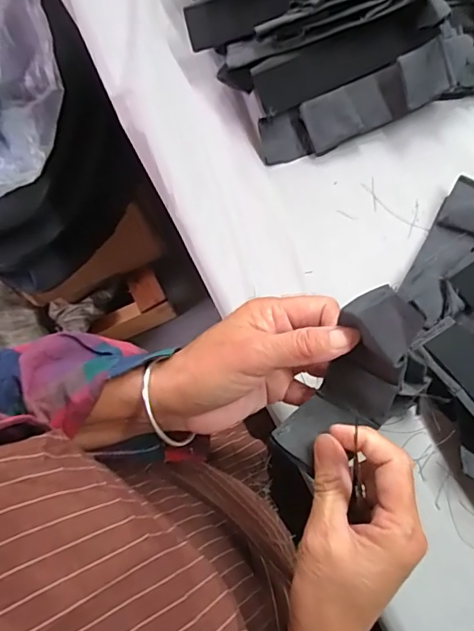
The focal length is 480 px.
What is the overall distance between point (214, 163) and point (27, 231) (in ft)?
1.60

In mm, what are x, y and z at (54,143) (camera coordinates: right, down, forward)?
(-272, -257, 894)

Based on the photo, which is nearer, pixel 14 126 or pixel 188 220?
pixel 188 220

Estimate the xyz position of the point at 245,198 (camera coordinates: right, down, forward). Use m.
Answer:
(0.017, -0.109, 0.511)

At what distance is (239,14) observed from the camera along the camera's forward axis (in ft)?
1.73

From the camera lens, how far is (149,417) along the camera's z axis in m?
0.29

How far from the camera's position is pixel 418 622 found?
345mm

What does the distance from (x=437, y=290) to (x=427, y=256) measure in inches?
1.48

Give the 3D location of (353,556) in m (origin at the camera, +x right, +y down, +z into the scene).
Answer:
(0.059, 0.122, 0.216)

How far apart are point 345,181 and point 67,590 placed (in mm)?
428

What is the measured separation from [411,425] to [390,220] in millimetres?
205

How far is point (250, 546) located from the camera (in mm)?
360

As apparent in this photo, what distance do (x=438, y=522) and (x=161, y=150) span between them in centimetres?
45.0

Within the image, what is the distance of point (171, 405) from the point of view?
0.922ft

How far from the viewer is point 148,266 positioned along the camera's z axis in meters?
1.23

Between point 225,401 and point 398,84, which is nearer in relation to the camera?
point 225,401

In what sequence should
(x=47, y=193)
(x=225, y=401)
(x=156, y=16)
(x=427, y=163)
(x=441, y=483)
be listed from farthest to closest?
(x=47, y=193)
(x=156, y=16)
(x=427, y=163)
(x=441, y=483)
(x=225, y=401)

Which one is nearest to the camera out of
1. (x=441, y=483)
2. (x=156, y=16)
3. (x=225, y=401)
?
(x=225, y=401)

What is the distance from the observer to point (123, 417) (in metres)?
0.30

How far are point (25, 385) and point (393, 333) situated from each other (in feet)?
0.71

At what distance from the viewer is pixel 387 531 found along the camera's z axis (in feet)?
0.71

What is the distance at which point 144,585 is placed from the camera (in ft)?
0.69

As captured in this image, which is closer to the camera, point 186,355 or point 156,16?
point 186,355
